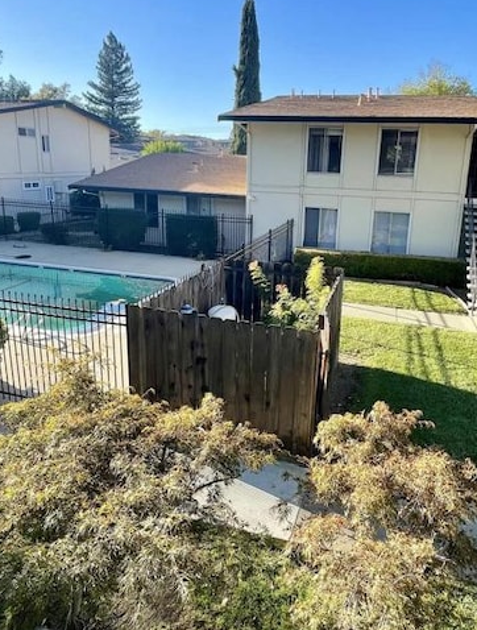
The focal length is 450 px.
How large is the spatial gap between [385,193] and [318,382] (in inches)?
483

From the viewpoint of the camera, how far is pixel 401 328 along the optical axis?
11.0 meters

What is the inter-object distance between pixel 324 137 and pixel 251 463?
15.4 metres

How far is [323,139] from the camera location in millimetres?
16282

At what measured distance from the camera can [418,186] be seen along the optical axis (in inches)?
615

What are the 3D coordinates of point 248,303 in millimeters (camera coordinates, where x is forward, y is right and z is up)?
(10749, 289, 323)

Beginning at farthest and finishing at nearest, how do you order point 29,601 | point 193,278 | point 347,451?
point 193,278 > point 347,451 > point 29,601

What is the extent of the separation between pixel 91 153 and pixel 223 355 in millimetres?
28822

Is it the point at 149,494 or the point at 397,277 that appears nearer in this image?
the point at 149,494

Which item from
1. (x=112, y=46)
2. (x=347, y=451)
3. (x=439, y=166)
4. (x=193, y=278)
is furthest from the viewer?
(x=112, y=46)

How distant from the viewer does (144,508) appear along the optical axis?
114 inches

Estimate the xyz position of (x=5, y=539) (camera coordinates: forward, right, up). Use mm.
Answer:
(2806, -1305, -1261)

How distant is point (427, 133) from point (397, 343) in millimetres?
9208

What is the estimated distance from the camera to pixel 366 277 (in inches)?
625

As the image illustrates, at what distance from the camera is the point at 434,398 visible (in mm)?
7513

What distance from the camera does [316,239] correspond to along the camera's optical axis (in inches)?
684

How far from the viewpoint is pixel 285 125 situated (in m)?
16.5

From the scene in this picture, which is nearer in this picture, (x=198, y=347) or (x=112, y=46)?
(x=198, y=347)

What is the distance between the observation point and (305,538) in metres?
2.92

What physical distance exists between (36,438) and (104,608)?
123 centimetres

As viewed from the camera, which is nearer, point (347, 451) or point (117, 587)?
point (117, 587)

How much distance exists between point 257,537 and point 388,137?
15.1m

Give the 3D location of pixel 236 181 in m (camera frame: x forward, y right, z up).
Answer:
(22.21, 0.00, 6.79)
